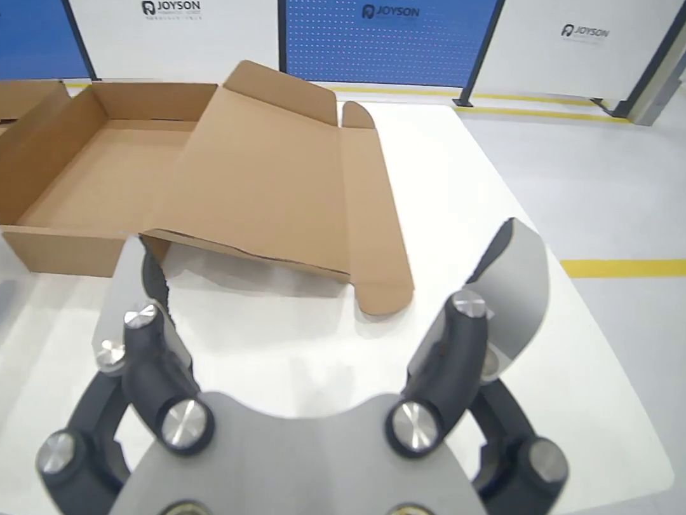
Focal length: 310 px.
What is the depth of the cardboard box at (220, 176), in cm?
39.3
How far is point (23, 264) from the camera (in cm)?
28.0
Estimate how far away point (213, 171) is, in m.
0.341
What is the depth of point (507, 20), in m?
2.050
